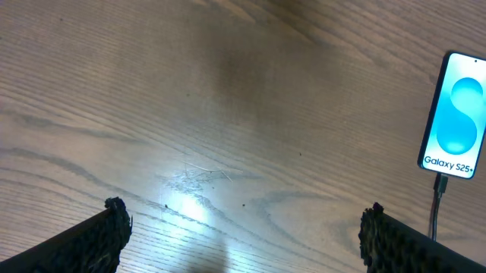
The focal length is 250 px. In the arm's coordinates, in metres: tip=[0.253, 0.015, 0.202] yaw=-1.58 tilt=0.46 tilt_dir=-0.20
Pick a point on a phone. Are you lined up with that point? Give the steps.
Phone: at (456, 122)
Spot straight below the gripper: (228, 162)
Offset right in the picture: about 0.301 m
Offset up in the picture: about 0.053 m
Picture right, in the arm's axes = (cos(yaw), sin(yaw)) = (cos(-1.58), sin(-1.58)) = (-0.009, -1.000)
Picture up, in the arm's axes = (-sin(yaw), cos(yaw)) = (1.000, -0.009)
Move = offset right * picture right + offset up * picture up = 0.301 * (-0.009, -1.000) + 0.053 * (1.000, -0.009) = (0.050, -0.301) m
New position = tip + move = (0.253, 0.015) + (0.050, -0.301) = (0.303, -0.286) m
Distance to move = sqrt(0.050^2 + (-0.301)^2) = 0.305 m
Lined up (within 0.02 m)? 0.305 >= 0.02, so no
